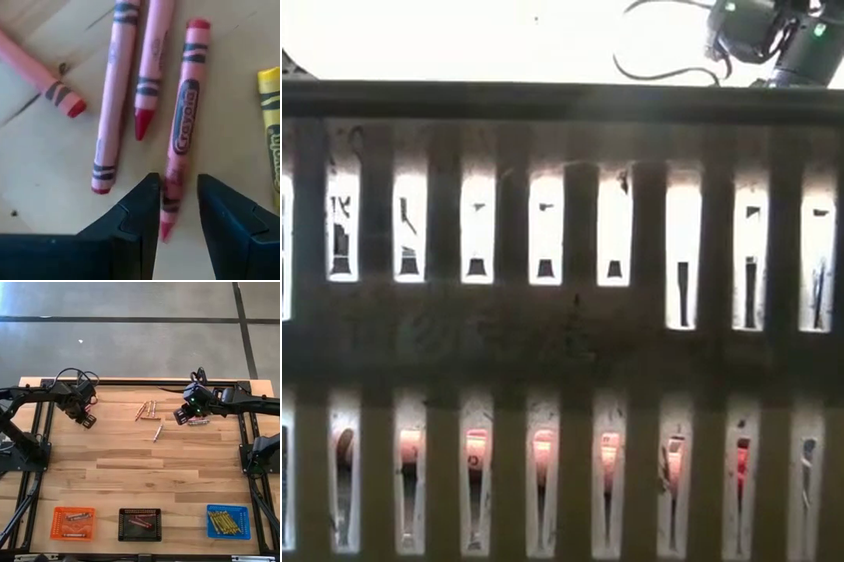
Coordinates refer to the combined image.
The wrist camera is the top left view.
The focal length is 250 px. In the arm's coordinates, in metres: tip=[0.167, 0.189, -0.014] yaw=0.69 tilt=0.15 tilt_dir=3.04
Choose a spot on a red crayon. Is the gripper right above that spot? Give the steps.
Red crayon: pixel (182, 133)
Spot straight below the gripper: (182, 186)
Offset right in the image: about 0.000 m
Offset up in the image: about 0.025 m
Image right, in the arm's axes = (cos(yaw), sin(yaw)) = (cos(0.69), sin(0.69)) = (0.771, 0.637)
Image up, in the arm's axes = (-sin(yaw), cos(yaw)) = (-0.637, 0.771)
Move = offset right * image right + offset up * image up = 0.000 * (0.771, 0.637) + 0.025 * (-0.637, 0.771) = (-0.016, 0.019) m
New position = tip + move = (0.167, 0.189) + (-0.016, 0.019) = (0.151, 0.208) m
Length of the move = sqrt((-0.016)^2 + 0.019^2) = 0.025 m
Lined up (within 0.02 m)? 0.025 >= 0.02, so no
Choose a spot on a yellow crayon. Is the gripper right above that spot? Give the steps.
Yellow crayon: pixel (278, 148)
Spot straight below the gripper: (182, 186)
Offset right in the image: about 0.037 m
Offset up in the image: about 0.019 m
Image right, in the arm's axes = (cos(yaw), sin(yaw)) = (cos(0.69), sin(0.69)) = (0.771, 0.637)
Image up, in the arm's axes = (-sin(yaw), cos(yaw)) = (-0.637, 0.771)
Move = offset right * image right + offset up * image up = 0.037 * (0.771, 0.637) + 0.019 * (-0.637, 0.771) = (0.016, 0.038) m
New position = tip + move = (0.167, 0.189) + (0.016, 0.038) = (0.183, 0.227) m
Length of the move = sqrt(0.016^2 + 0.038^2) = 0.041 m
Lined up (within 0.02 m)? 0.041 >= 0.02, so no
